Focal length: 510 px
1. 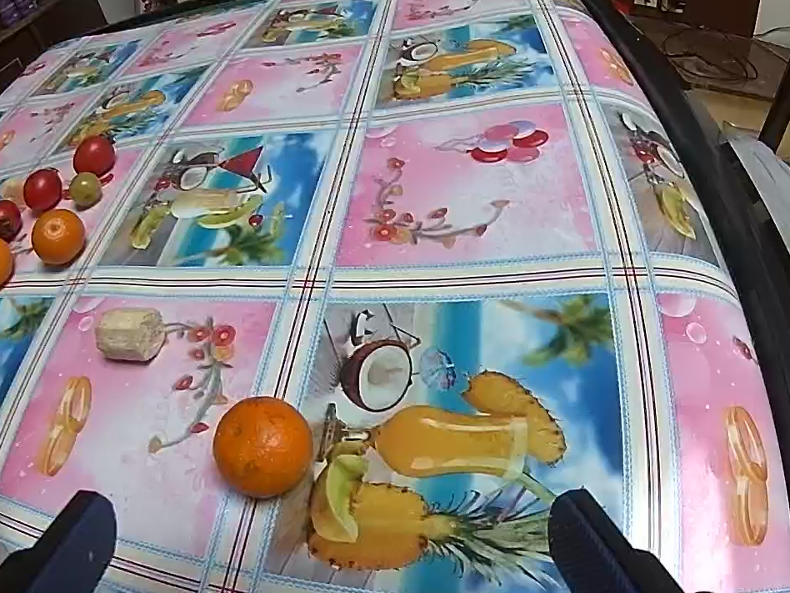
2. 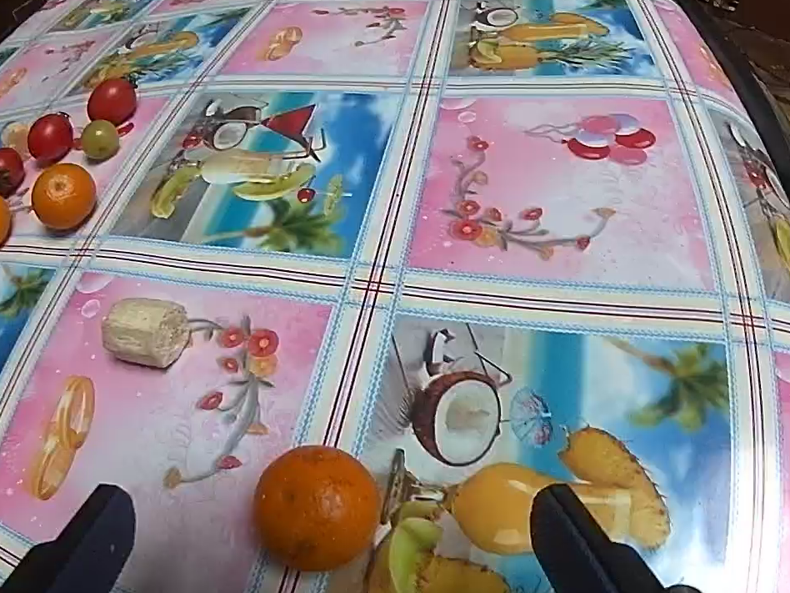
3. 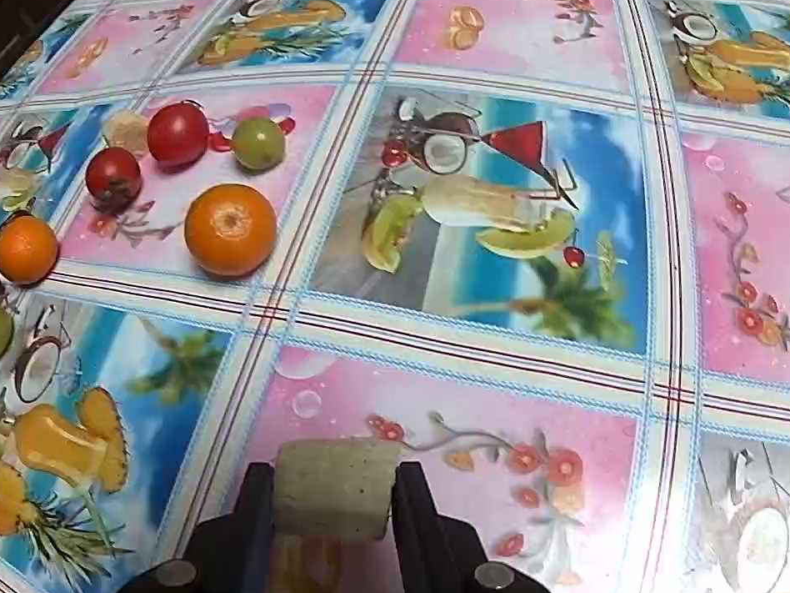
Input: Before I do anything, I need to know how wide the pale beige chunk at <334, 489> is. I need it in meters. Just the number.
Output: 0.026
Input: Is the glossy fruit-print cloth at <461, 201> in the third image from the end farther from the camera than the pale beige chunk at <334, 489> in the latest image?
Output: yes
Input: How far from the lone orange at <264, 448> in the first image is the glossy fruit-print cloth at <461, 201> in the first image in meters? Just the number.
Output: 0.155
